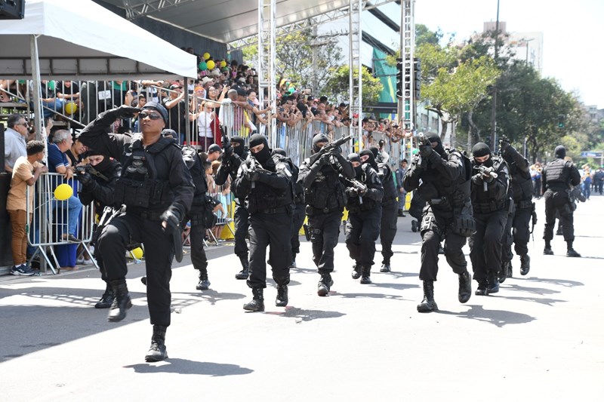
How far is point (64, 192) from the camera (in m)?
10.812
